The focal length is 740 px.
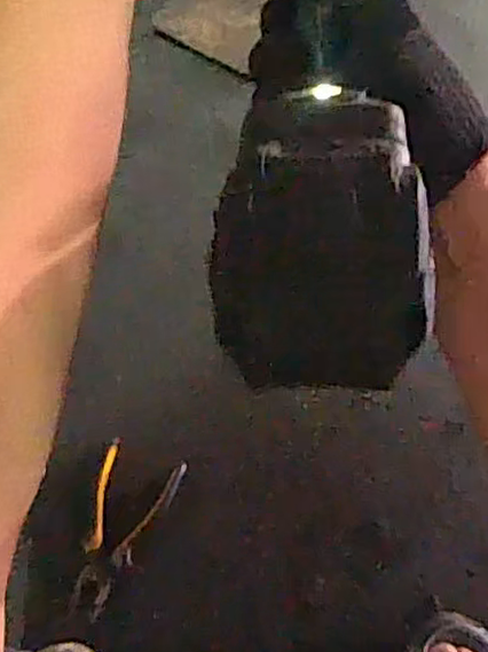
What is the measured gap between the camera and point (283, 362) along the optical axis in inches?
34.75

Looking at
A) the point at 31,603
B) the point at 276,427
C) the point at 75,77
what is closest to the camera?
the point at 75,77

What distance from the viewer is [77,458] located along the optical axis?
84.6 cm

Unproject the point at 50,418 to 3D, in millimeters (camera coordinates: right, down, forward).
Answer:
(-80, 39, 304)

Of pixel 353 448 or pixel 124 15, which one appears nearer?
pixel 124 15

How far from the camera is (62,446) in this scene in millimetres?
843

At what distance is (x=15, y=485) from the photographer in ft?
0.949

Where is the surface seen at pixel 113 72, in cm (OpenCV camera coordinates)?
(-4.8, -9.4, 26.9)

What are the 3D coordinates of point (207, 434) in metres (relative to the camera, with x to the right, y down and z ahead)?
(-0.043, 0.128, 0.871)

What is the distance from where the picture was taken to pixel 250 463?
86.9 cm

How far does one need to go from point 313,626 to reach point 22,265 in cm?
69.1

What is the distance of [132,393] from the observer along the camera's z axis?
0.870m

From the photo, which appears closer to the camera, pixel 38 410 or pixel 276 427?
pixel 38 410

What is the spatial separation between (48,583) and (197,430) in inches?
9.26

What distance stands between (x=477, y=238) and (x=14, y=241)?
0.716 feet

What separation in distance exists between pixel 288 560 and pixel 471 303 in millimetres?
564

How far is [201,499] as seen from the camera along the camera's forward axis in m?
0.861

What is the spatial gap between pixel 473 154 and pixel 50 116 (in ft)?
0.653

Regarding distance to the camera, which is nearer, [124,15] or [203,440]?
[124,15]

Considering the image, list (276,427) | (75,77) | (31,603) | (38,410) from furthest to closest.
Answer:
(276,427), (31,603), (38,410), (75,77)

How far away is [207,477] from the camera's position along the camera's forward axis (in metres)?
0.864

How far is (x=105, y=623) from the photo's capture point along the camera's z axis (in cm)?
81.5

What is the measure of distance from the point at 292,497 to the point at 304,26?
24.38 inches
